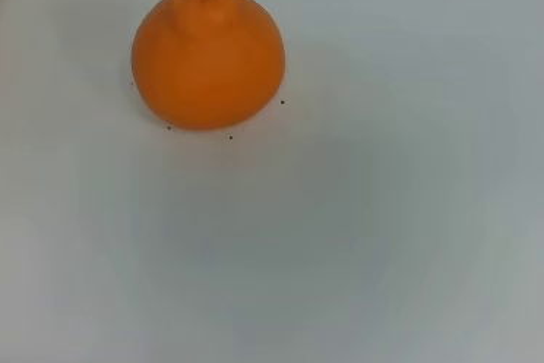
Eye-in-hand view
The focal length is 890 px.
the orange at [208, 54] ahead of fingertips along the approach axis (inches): 13
